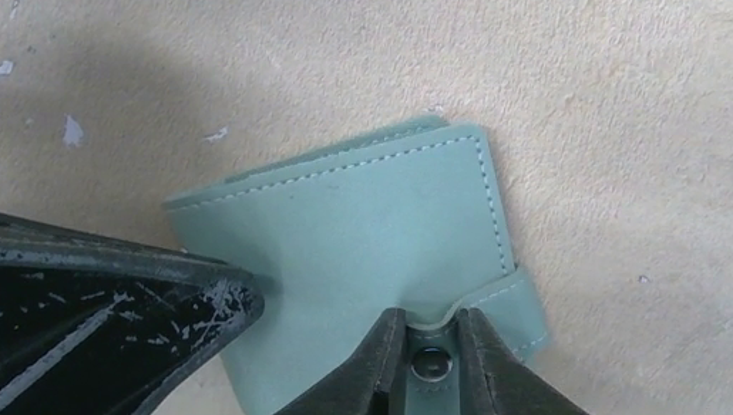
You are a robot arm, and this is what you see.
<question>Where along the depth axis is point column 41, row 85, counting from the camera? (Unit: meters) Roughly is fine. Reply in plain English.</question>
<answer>0.17 m.</answer>
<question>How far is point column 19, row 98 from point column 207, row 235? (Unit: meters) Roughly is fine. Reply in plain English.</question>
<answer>About 0.06 m, straight-line.</answer>
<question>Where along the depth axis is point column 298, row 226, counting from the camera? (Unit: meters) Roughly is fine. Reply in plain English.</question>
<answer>Roughly 0.16 m.</answer>
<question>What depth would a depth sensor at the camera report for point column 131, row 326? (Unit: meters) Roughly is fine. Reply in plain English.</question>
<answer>Estimated at 0.13 m.</answer>
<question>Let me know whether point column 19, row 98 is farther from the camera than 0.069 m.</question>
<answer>Yes.</answer>
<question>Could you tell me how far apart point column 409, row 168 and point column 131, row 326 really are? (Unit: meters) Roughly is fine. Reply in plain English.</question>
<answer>roughly 0.07 m</answer>
